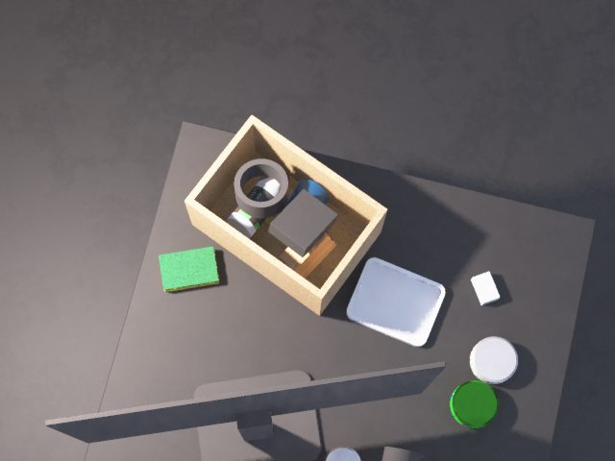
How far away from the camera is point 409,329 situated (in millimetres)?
2235

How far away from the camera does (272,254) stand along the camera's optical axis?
2268 millimetres

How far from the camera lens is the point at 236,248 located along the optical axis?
7.180 feet

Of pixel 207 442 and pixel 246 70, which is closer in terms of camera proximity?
pixel 207 442

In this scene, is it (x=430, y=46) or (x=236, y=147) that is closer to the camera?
(x=236, y=147)

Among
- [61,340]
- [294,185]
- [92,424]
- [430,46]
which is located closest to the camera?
[92,424]

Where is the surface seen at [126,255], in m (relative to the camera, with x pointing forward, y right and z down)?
(3.145, -0.476, 0.067)

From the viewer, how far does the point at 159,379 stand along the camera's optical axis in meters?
2.21

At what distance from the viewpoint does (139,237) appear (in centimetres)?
315.7

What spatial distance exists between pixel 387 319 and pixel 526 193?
108.4 centimetres

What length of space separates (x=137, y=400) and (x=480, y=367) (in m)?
0.63

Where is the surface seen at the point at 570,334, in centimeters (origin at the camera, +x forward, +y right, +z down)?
(224.0, 49.2, 19.5)

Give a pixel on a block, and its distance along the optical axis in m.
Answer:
(485, 288), 2.235 m

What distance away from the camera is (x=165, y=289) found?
2228 millimetres

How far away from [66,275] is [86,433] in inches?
50.77

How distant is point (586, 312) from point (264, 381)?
4.018 ft

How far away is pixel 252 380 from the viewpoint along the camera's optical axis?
7.226 feet

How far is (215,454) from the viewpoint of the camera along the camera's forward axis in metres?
2.17
